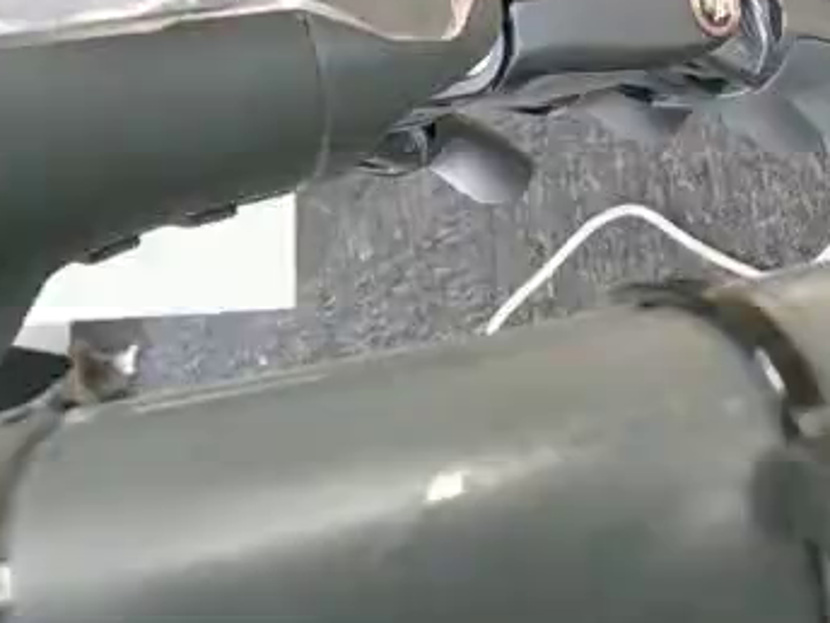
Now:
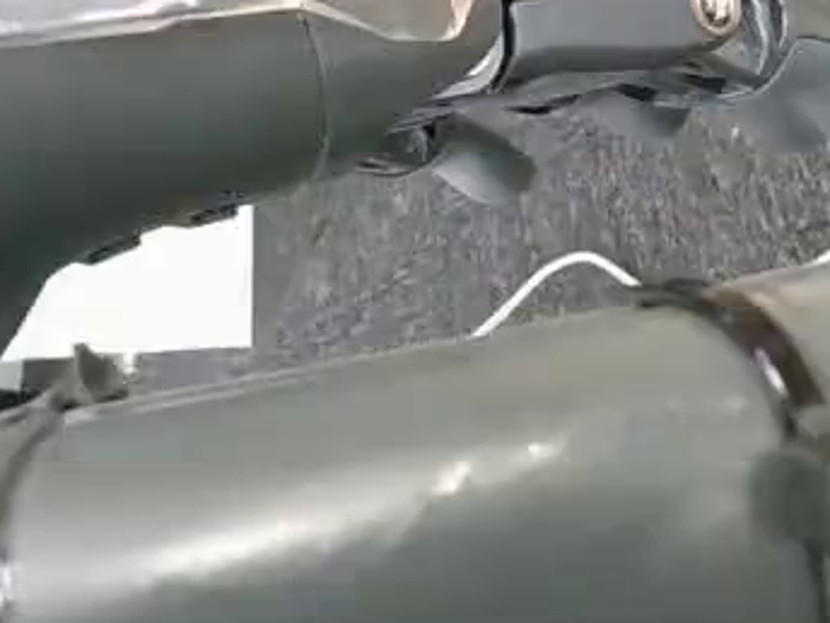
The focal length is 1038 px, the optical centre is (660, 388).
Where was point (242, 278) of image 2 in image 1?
[284, 239]
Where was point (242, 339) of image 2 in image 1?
[285, 300]
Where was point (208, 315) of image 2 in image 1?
[251, 276]
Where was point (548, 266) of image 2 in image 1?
[594, 221]
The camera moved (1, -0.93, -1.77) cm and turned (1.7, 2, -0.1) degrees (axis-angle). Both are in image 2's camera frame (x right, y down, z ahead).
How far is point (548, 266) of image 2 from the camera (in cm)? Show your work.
Same point in image 1: (594, 221)
Lens distortion: small
Without the rotation = (594, 221) rotated by (-1.7, -2, 0.1) degrees = (558, 252)
Shift in y = 252 - 266 = -14 px
Pixels from centre = 252 - 388 = -136 px
Depth = (focal length * move down - pixels from centre * move ahead) / shift = (1038 * (-0.93) - (-136) * (-1.77)) / (-14) = (-965.34 - 240.72) / (-14) = -1206.06 / (-14) = 86.1 cm
